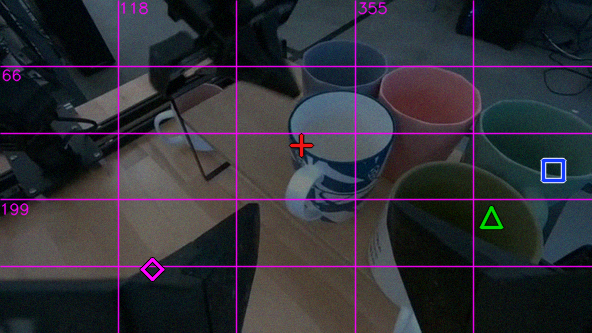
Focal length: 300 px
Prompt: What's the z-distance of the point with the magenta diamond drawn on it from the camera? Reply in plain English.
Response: 2.5 in from the camera.

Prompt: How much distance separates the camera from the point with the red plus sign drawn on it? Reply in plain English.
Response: Maybe 8.8 in.

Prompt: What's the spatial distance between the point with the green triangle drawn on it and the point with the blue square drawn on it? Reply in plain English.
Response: That's roughly 3.0 in.

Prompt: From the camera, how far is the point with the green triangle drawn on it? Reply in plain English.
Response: Around 8.8 in.

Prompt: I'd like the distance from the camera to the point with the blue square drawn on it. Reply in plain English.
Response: I'd say 9.6 in.

